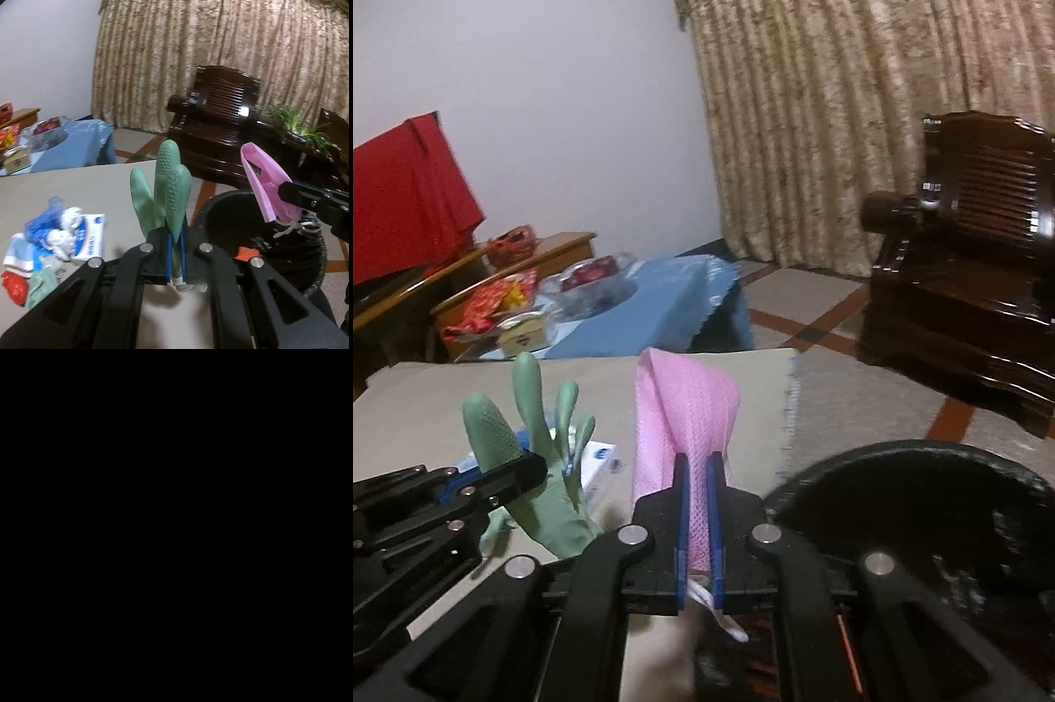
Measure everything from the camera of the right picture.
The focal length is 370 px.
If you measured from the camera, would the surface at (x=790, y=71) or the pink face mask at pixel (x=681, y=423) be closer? Between the surface at (x=790, y=71) and the pink face mask at pixel (x=681, y=423), the lens is nearest to the pink face mask at pixel (x=681, y=423).
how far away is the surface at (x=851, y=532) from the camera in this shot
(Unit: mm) The surface at (x=851, y=532) appears at a camera distance of 322 mm.
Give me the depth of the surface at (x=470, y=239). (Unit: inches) The surface at (x=470, y=239) sits 50 in from the camera.
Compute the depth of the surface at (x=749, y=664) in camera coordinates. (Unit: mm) Seen from the camera, the surface at (x=749, y=664) lies at a depth of 179 mm.
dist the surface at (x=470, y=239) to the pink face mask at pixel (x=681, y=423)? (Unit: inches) As the crow flies, the surface at (x=470, y=239) to the pink face mask at pixel (x=681, y=423) is 63 in.
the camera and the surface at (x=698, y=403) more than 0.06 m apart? Yep
